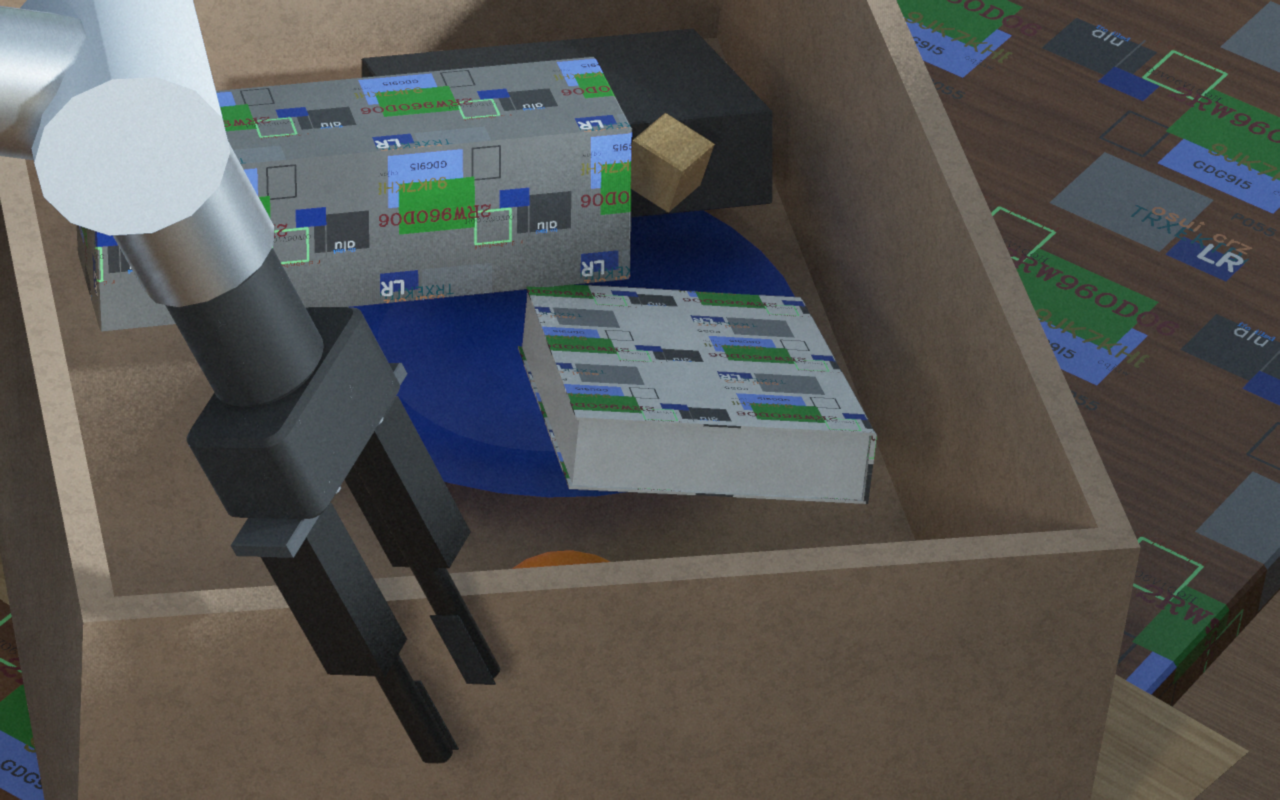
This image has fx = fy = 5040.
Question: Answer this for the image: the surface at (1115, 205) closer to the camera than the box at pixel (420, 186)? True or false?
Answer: False.

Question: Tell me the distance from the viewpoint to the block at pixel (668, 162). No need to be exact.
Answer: 2.2 m.

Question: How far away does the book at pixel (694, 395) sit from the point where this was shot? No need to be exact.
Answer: 2.0 m.

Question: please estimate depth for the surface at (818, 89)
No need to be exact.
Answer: 2.3 m.

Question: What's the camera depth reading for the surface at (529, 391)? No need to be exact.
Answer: 2.2 m.

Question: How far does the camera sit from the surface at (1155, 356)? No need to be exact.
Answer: 2.3 m.

